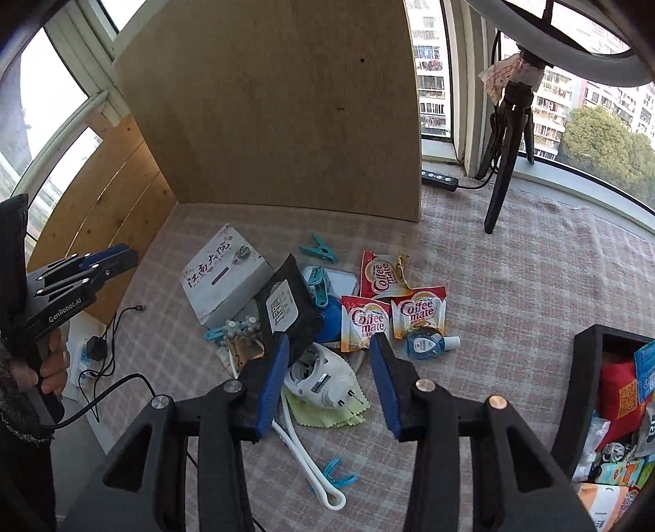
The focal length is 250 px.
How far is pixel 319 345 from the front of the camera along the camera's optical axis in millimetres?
251

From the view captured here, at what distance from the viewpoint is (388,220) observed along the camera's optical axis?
1.078ft

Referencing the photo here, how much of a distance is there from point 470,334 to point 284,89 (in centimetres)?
34.4

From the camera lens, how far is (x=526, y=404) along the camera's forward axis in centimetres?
17.5

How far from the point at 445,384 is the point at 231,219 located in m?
0.420

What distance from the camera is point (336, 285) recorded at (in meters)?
0.278

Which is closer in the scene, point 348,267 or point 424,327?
point 424,327

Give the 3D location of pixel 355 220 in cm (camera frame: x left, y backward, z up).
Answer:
(-3.8, -34.5, 7.4)

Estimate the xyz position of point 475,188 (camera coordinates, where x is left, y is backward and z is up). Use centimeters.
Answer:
(-21.6, -31.2, 12.6)

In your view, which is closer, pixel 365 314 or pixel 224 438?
pixel 224 438

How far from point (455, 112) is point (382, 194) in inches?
7.03

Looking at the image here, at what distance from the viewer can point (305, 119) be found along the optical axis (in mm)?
258

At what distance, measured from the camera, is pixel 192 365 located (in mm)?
313

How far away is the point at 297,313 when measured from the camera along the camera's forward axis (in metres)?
0.256

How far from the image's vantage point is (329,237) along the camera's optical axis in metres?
0.344

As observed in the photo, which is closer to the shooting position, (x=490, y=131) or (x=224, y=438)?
(x=224, y=438)

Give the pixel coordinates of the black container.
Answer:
(581,389)

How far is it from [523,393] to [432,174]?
31.0cm
